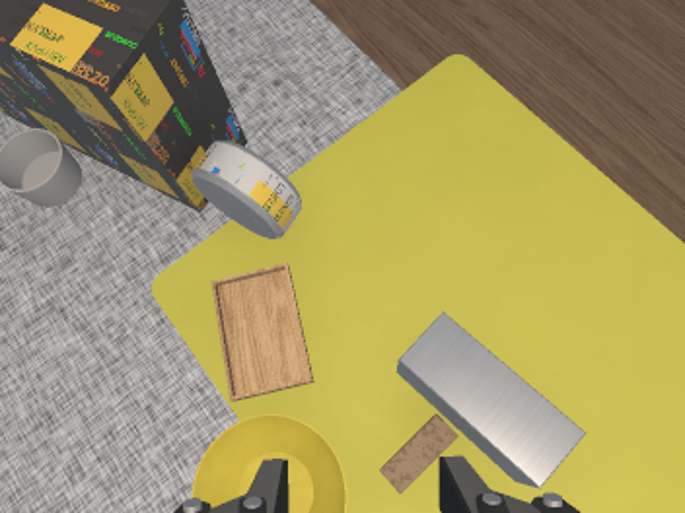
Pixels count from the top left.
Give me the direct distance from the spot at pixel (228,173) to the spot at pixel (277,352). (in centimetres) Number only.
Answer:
14
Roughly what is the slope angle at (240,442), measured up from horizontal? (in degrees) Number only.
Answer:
46
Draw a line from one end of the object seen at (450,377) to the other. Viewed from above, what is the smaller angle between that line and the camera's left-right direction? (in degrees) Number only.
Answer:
44
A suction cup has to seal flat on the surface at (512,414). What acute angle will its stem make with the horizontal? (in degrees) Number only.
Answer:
90
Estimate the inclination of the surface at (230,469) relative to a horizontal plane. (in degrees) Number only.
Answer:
43
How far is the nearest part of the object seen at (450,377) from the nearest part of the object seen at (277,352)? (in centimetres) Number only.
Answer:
6
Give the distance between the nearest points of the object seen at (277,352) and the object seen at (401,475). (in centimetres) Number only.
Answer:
8
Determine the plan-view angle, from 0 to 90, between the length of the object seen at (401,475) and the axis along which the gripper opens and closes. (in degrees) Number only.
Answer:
41
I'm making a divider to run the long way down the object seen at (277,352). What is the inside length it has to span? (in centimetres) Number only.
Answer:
9
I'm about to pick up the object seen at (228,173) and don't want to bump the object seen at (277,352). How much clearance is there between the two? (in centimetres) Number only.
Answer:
2
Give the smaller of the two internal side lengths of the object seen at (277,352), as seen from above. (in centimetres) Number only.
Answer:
6
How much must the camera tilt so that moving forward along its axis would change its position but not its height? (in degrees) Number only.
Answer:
70
